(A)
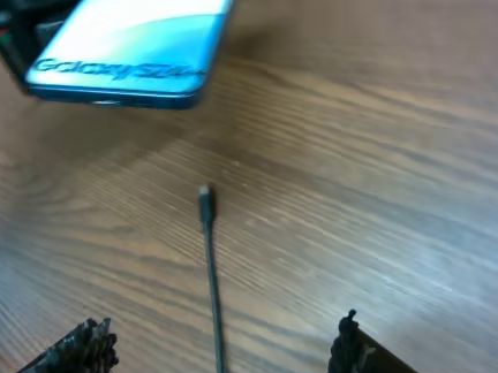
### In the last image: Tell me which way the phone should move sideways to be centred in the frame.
right

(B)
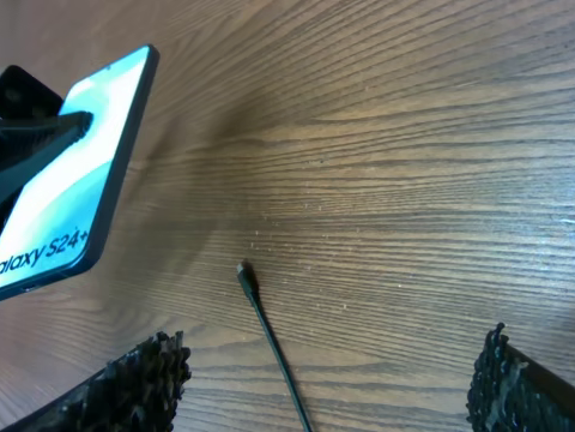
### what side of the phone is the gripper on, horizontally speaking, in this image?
right

